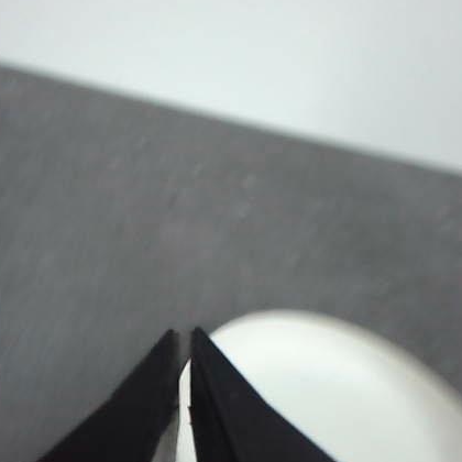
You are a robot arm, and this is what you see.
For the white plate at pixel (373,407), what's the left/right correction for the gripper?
Right by 12.5 centimeters.
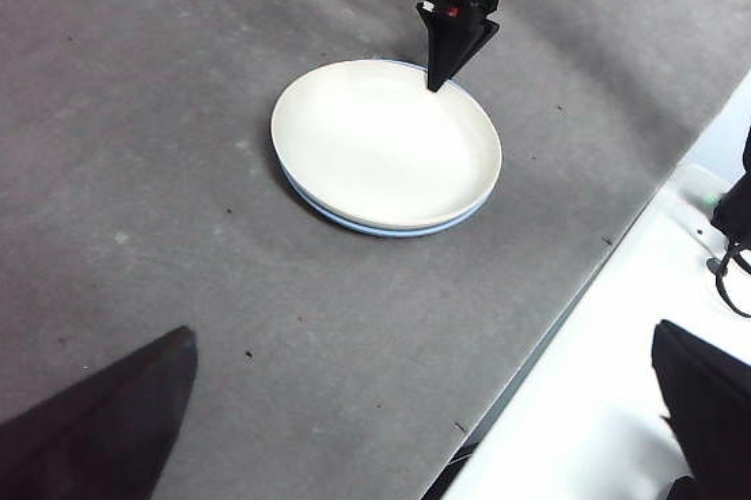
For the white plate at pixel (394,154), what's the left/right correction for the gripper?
Left by 3.1 centimeters.
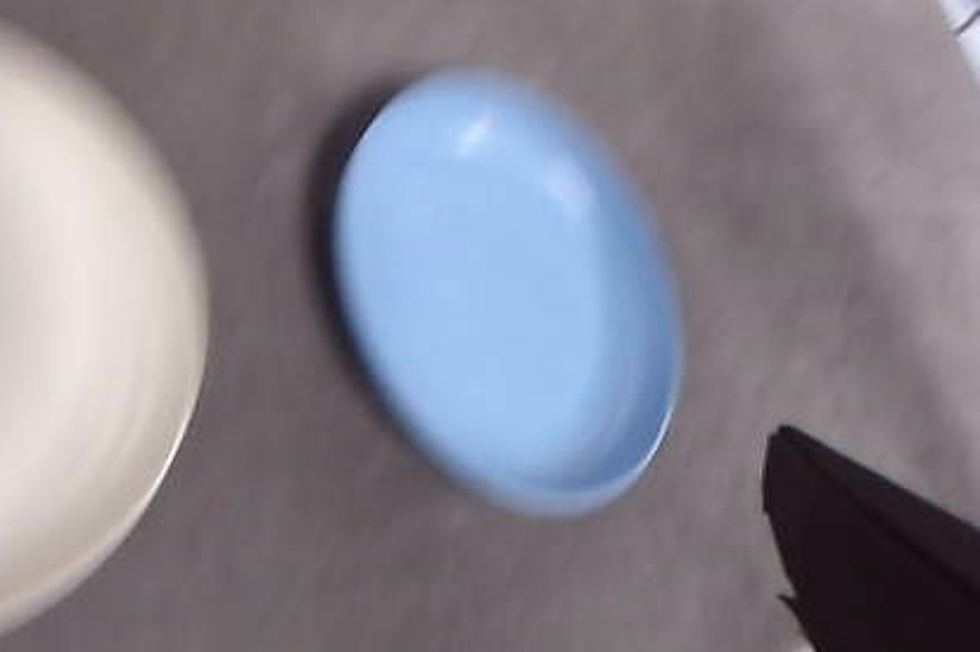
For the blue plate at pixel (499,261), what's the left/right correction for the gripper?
Right by 5.9 centimeters.
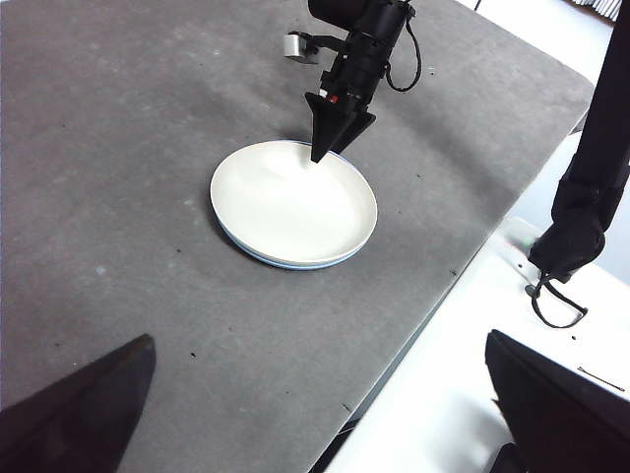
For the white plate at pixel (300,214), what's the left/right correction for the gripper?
Left by 2.8 centimeters.
